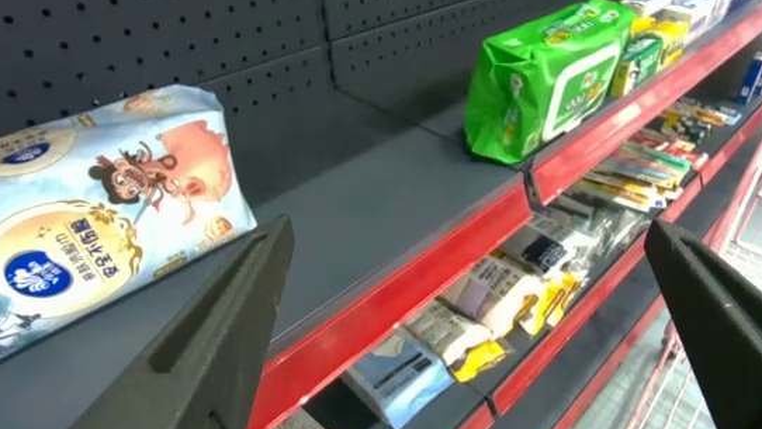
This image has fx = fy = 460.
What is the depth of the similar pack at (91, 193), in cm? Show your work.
Actual size ≈ 12.3 cm
Endpoints: (68, 117), (123, 294)
Size in the image = √((123 - 68)² + (294 - 117)²) = 185 px
Depth = focal length · actual size / size in the image = 460 · 12.3 / 185 = 30.6 cm
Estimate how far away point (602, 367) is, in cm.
115.8
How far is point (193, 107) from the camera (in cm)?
32.1
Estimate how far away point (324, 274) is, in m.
0.334
